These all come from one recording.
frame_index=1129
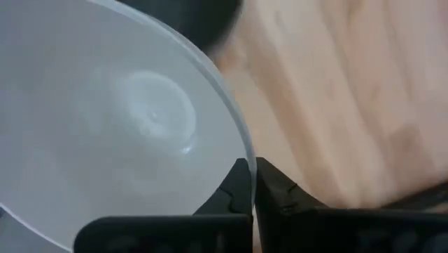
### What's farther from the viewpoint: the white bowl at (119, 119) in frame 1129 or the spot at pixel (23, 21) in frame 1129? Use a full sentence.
Given the white bowl at (119, 119) in frame 1129 and the spot at pixel (23, 21) in frame 1129, the farther one from the lens is the white bowl at (119, 119) in frame 1129.

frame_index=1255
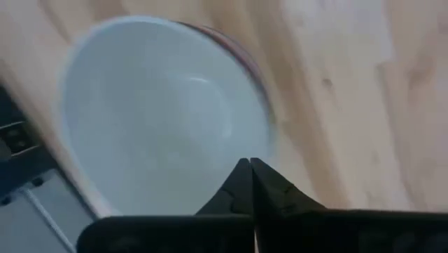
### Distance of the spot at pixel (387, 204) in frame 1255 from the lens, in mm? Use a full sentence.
The depth at the spot at pixel (387, 204) in frame 1255 is 307 millimeters.

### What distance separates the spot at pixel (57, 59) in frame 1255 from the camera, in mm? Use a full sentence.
The spot at pixel (57, 59) in frame 1255 has a depth from the camera of 302 millimeters.

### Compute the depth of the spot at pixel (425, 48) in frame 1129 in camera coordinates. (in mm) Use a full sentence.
The distance from the camera to the spot at pixel (425, 48) in frame 1129 is 296 millimeters.

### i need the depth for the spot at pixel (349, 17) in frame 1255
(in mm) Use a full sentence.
Looking through the camera, the spot at pixel (349, 17) in frame 1255 is about 238 millimeters away.

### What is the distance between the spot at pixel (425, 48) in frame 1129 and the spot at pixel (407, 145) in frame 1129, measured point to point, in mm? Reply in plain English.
Straight-line distance, the spot at pixel (425, 48) in frame 1129 to the spot at pixel (407, 145) in frame 1129: 133 millimeters.

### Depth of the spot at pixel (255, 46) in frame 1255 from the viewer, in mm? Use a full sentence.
The spot at pixel (255, 46) in frame 1255 has a depth from the camera of 262 millimeters.

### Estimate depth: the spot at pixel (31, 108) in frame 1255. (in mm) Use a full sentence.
Seen from the camera, the spot at pixel (31, 108) in frame 1255 lies at a depth of 334 millimeters.

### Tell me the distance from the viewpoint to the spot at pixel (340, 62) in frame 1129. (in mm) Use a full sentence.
The image puts the spot at pixel (340, 62) in frame 1129 at a depth of 304 millimeters.

